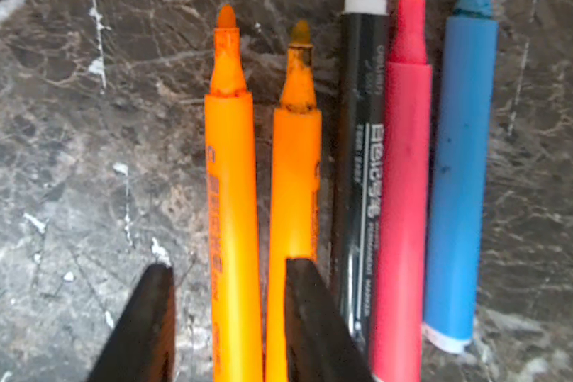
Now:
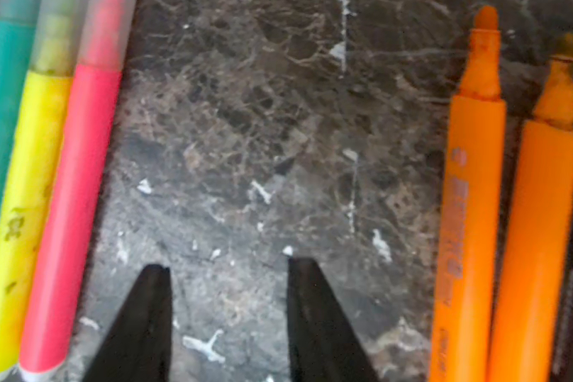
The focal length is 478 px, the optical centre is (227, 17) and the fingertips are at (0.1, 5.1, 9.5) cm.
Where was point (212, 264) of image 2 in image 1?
out of view
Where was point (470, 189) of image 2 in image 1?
[225, 185]
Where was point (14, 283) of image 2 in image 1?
out of view
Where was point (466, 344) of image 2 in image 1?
[237, 332]
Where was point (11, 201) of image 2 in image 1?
out of view
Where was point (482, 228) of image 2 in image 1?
[241, 219]
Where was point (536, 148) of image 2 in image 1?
[282, 134]
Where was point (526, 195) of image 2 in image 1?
[279, 179]
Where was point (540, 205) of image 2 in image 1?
[290, 187]
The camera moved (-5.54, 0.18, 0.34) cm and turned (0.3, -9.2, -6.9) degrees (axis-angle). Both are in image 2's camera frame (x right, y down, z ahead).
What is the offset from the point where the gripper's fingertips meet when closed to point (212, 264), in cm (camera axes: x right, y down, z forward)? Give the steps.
In image 1: out of view, so can't triangulate
Estimated depth ≈ 16.0 cm
Right of the camera ≈ -0.5 cm
Down from the camera ≈ 7.7 cm
From the fingertips = (right, down, depth) - fingertips = (-0.5, 7.7, 16.0) - (0.1, 5.1, 9.5) = (-0.6, 2.6, 6.5) cm
Between the fingers? no
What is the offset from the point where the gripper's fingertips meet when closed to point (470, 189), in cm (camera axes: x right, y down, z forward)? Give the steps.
In image 1: (225, 185)
Lens distortion: small
With the camera's turn undone = (225, 185) rotated by (-0.3, 9.2, 6.9) degrees = (282, 193)
Parallax in x = 282 - 470 = -188 px
Pixels from centre = 282 - 227 = 55 px
Depth = (focal length · move right - pixels from centre · move ahead) / parallax = (478 · (-5.54) - 55 · 0.34) / (-188) = (-2648.12 - 18.7) / (-188) = -2666.82 / (-188) = 14.2 cm
Right of the camera ≈ 7.2 cm
Down from the camera ≈ 4.8 cm
From the fingertips = (right, down, depth) - fingertips = (7.2, 4.8, 14.2) - (0.1, 5.1, 9.5) = (7.1, -0.3, 4.7) cm
Between the fingers? no
